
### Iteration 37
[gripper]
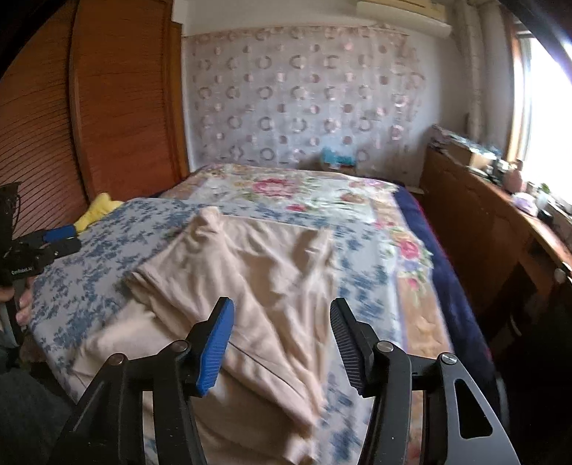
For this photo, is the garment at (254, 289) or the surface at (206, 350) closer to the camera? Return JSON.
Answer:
{"estimate": "surface at (206, 350)"}
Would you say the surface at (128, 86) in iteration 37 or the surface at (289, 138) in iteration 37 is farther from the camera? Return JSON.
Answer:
{"estimate": "surface at (289, 138) in iteration 37"}
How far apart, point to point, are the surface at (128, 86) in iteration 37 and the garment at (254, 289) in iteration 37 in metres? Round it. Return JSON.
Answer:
{"estimate_m": 1.3}

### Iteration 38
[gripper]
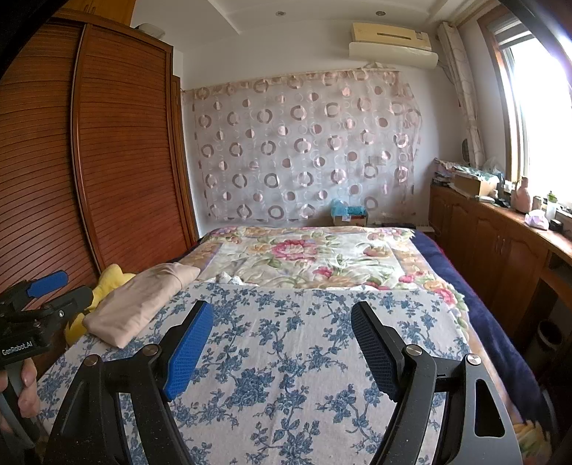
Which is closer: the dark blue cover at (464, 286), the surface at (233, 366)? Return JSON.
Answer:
{"estimate": "surface at (233, 366)"}
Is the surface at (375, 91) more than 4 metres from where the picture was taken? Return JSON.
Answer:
{"estimate": false}
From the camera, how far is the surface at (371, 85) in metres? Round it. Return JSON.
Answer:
{"estimate_m": 1.7}
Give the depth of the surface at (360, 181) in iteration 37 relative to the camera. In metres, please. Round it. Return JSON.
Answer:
{"estimate_m": 1.4}
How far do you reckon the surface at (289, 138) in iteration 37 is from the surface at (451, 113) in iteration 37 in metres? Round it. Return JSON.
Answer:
{"estimate_m": 1.7}
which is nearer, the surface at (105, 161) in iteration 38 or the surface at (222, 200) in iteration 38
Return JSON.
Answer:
{"estimate": "surface at (105, 161) in iteration 38"}
